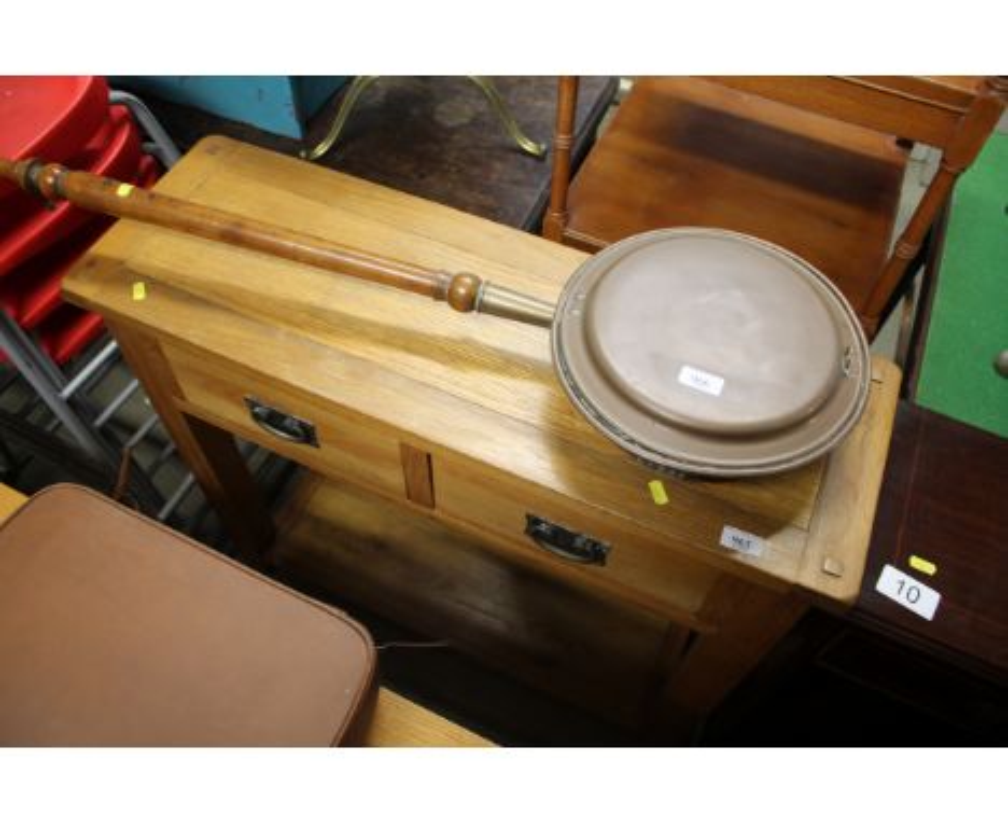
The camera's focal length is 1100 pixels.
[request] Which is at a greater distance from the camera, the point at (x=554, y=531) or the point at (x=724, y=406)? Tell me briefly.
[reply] The point at (x=554, y=531) sits farther back.
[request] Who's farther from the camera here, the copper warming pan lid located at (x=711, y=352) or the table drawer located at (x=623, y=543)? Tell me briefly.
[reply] The farther one is the table drawer.
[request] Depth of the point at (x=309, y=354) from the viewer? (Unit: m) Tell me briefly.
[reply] Close to 1.133 m.
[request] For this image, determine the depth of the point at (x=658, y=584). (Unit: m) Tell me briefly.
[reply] Roughly 1.165 m from the viewpoint.
